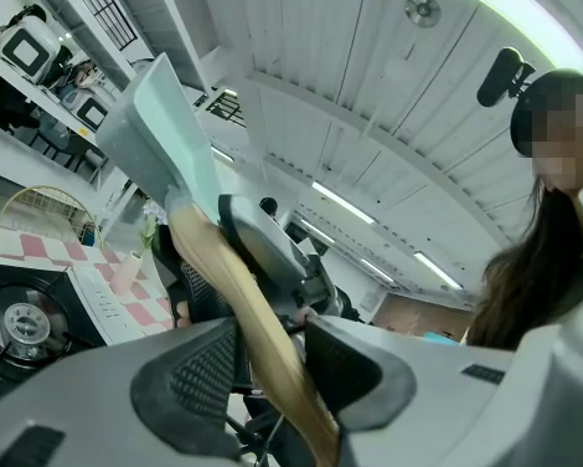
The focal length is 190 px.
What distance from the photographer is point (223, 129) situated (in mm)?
4100

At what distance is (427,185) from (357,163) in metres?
1.018

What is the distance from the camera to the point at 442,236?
2.786 m

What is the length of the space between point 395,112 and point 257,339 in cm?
224.7

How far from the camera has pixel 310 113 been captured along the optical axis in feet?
7.382

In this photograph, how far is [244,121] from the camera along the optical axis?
275.2 cm

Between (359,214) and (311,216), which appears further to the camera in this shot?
(311,216)

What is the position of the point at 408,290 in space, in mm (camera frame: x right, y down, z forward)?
(3530, 1698, 5127)

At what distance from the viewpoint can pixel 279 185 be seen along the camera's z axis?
4650mm

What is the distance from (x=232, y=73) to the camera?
1801mm

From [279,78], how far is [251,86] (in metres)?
0.481

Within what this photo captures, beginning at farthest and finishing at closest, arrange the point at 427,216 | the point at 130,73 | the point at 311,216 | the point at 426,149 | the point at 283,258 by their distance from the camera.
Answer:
the point at 311,216 → the point at 427,216 → the point at 426,149 → the point at 130,73 → the point at 283,258

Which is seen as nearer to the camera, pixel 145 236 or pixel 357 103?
pixel 145 236

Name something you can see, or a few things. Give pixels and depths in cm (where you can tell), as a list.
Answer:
- pan [168,138]
- handle [249,321]: 8.7 cm

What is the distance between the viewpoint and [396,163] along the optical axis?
218.4cm

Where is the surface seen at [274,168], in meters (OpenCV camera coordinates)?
(-0.359, -1.454, 4.012)

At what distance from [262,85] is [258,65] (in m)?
0.310

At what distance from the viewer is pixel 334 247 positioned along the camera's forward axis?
5413 millimetres
